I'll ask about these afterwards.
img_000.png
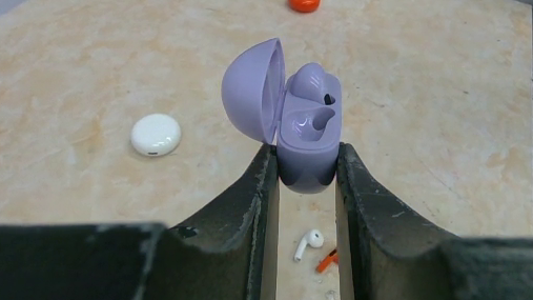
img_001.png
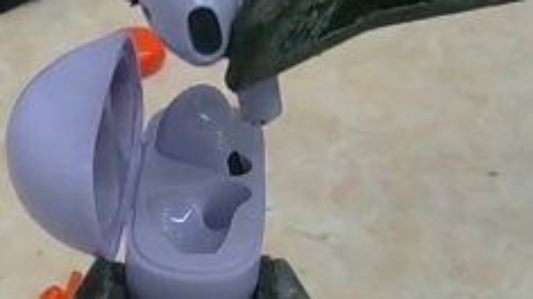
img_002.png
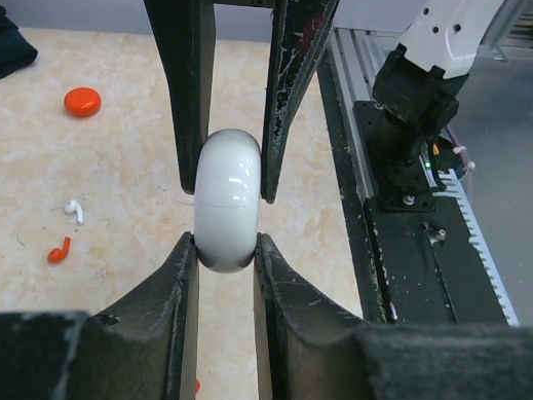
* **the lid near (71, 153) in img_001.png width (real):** 0.8 inches
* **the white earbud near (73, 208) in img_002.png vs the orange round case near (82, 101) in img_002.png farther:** The orange round case
